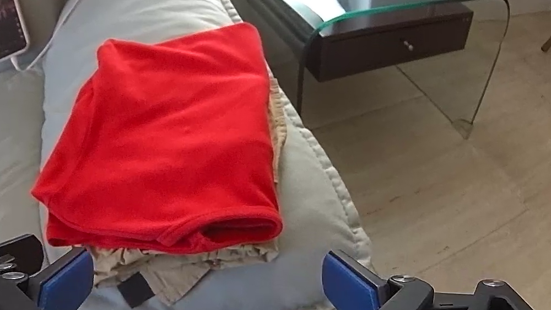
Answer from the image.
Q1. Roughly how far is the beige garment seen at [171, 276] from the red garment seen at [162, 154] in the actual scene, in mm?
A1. 106mm

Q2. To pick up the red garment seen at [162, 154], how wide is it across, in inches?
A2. 7.9in

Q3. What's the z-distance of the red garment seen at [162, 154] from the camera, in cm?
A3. 34.7cm

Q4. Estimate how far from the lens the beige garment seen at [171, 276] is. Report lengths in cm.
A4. 34.7cm

